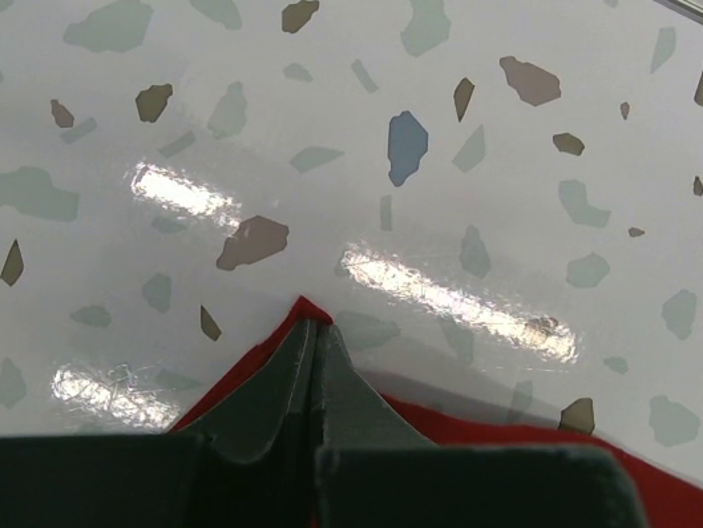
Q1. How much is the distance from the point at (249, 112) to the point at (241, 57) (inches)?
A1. approx. 0.6 inches

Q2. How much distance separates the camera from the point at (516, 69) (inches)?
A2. approx. 6.1 inches

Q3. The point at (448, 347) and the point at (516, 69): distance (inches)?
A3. approx. 3.4 inches

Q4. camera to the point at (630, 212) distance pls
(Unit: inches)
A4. approx. 6.4 inches

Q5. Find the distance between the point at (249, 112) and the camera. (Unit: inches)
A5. approx. 5.8 inches

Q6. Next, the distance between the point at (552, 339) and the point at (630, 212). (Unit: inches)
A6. approx. 1.9 inches

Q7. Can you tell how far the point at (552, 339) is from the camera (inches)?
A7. approx. 6.4 inches

